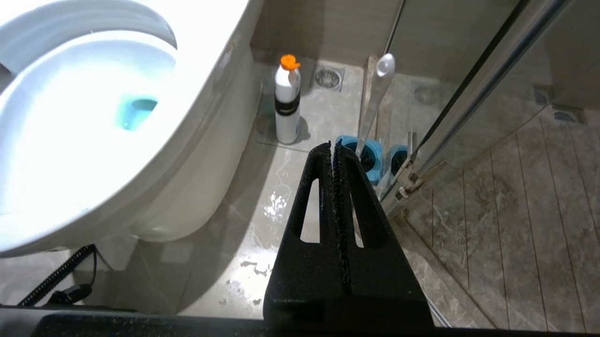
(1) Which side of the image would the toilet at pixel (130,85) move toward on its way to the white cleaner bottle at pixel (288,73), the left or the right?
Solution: right
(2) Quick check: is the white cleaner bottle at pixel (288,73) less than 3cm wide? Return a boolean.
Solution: false
